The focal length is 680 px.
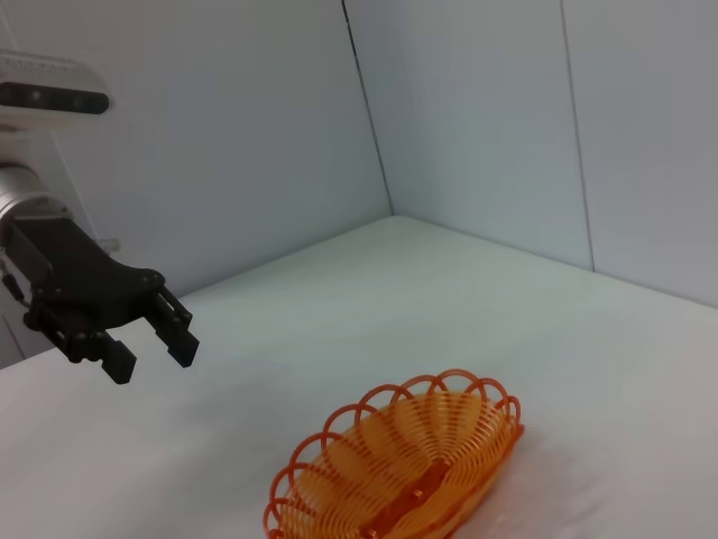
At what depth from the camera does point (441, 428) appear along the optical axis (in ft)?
1.512

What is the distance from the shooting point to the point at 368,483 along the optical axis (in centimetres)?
44.3

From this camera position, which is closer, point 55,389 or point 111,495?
point 111,495

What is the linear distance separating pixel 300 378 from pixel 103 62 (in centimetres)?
47.8

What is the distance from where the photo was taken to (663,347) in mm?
531

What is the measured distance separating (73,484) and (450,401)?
32.4 centimetres

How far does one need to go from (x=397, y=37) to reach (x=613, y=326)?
47.3 cm

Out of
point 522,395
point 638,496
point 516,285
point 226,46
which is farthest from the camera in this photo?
point 226,46

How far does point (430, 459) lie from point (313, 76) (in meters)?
0.657

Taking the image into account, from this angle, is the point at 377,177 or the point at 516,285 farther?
the point at 377,177

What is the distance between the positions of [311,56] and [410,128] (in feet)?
0.576

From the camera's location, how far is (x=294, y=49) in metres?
0.936

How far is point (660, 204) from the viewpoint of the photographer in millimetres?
573

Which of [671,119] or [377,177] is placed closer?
[671,119]

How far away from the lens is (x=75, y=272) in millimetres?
451

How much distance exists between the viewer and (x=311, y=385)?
615mm

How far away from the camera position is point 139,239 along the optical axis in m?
0.898

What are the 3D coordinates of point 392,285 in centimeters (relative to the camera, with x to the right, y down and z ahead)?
(2.9, 1.7, 78.4)

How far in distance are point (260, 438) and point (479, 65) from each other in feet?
1.459

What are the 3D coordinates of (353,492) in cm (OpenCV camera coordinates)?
(-0.8, 14.2, 43.8)

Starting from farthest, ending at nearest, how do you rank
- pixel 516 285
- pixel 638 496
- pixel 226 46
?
pixel 226 46 > pixel 516 285 > pixel 638 496

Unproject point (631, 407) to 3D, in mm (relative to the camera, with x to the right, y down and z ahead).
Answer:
(183, 94, 474)

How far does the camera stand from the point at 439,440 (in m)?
0.456
